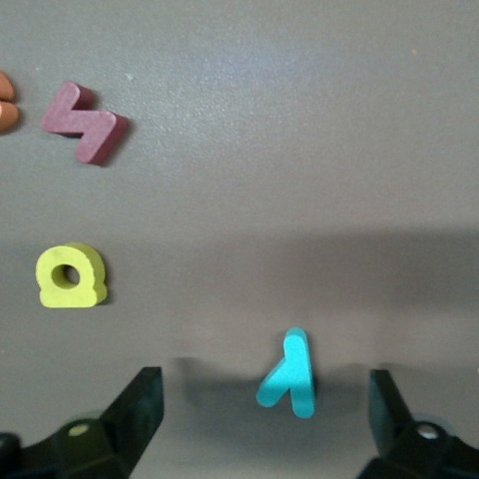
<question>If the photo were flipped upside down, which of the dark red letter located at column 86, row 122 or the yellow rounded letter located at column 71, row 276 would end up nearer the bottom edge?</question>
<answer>the dark red letter</answer>
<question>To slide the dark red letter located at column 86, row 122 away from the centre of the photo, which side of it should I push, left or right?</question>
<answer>right</answer>
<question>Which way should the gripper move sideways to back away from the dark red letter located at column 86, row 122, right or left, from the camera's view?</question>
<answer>right</answer>
